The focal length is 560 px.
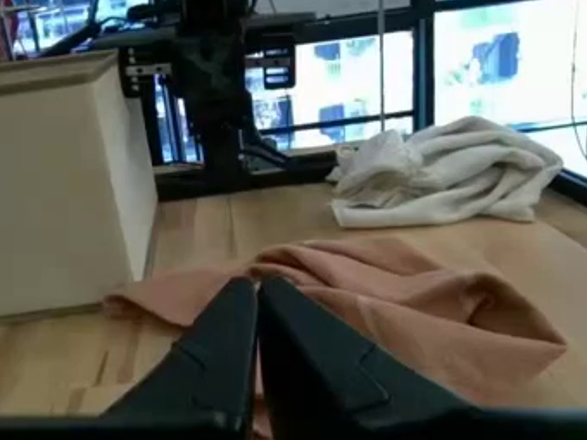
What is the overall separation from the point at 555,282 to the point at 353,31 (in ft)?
10.31

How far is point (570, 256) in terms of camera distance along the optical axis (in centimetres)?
52.9

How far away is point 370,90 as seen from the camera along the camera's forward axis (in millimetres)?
3572

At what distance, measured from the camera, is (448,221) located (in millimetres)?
612

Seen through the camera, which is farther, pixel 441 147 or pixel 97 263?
pixel 441 147

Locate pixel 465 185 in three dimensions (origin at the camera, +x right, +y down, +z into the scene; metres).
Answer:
(0.181, -0.038, 0.634)

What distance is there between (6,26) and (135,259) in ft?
7.17

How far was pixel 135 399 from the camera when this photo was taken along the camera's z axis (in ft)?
0.19

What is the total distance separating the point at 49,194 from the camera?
43.6 cm

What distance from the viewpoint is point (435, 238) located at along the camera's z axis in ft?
1.90

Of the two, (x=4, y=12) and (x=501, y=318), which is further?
(x=4, y=12)

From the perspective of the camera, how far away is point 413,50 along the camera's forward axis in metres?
3.51

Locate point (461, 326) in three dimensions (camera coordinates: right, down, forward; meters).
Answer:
(0.095, 0.061, 0.340)

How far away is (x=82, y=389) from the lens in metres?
0.37

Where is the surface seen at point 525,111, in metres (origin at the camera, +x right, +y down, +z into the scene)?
(1.445, -0.691, 3.768)

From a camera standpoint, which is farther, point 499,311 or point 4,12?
point 4,12

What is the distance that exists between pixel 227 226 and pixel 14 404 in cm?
32.9

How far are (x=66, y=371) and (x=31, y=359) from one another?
0.04 meters

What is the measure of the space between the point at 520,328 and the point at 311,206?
36.7 cm

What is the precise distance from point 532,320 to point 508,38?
365.3 centimetres

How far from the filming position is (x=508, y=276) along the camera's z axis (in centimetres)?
50.1

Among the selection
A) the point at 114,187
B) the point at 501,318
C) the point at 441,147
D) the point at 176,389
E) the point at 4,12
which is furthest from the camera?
the point at 4,12

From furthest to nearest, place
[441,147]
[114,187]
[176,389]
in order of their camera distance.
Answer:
[441,147] > [114,187] > [176,389]
